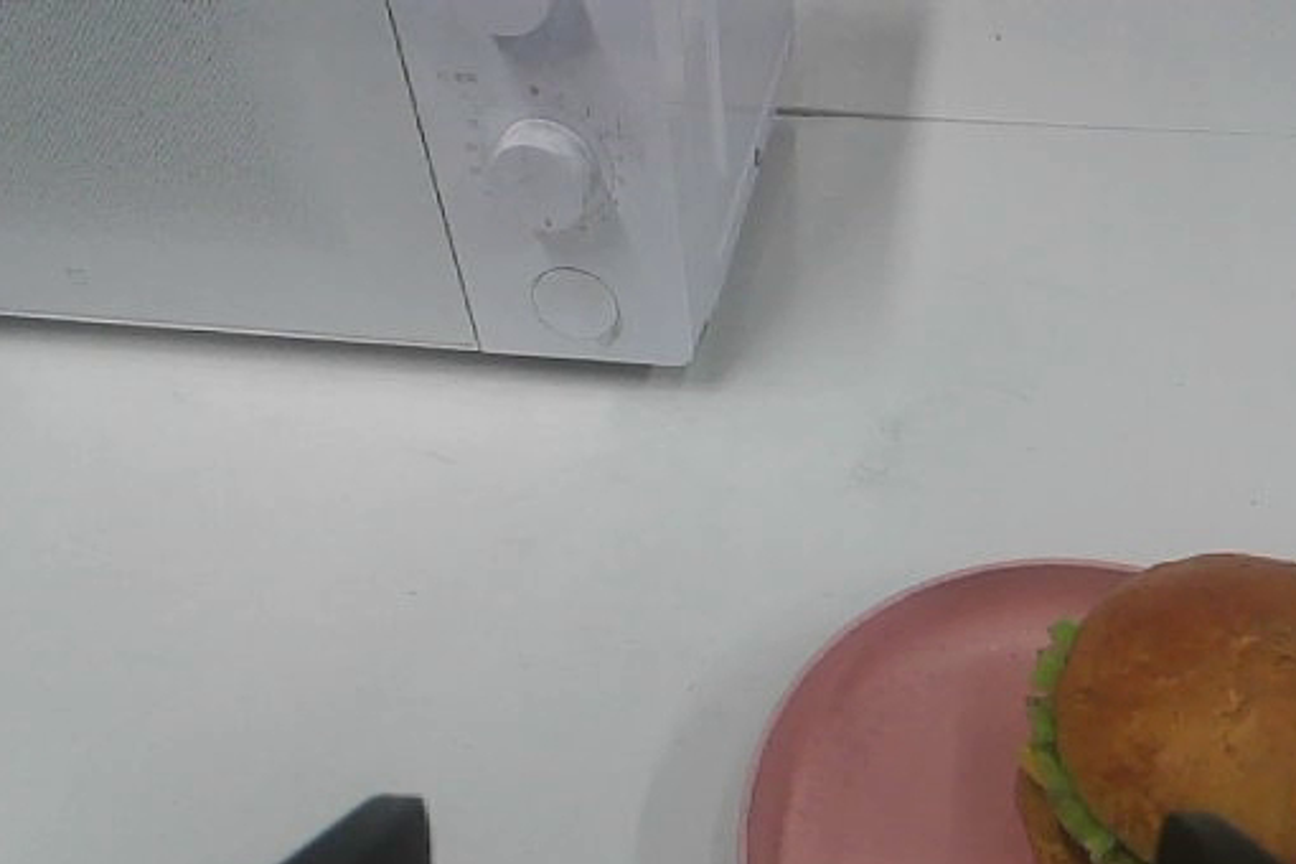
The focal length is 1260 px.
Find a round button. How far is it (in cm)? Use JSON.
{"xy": [575, 303], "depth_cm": 52.0}
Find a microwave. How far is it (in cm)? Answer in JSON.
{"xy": [473, 176], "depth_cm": 48.2}
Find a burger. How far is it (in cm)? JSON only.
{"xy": [1241, 687], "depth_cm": 31.1}
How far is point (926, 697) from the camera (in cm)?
42.8
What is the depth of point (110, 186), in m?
0.511
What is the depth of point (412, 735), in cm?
43.3
